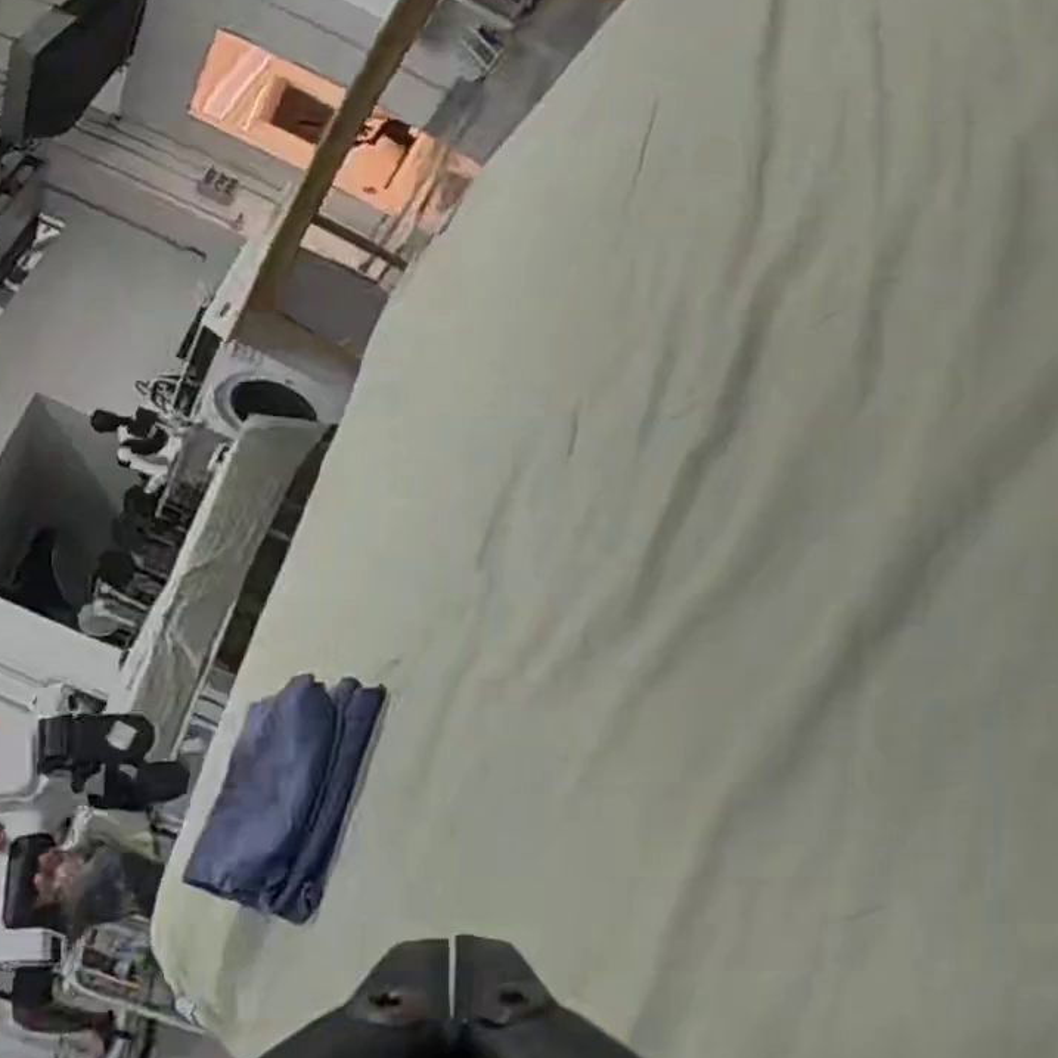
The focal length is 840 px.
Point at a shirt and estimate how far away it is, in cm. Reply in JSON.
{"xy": [284, 796], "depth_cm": 53.4}
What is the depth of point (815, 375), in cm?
27.3
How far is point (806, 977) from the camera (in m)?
0.178
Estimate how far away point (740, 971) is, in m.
0.197
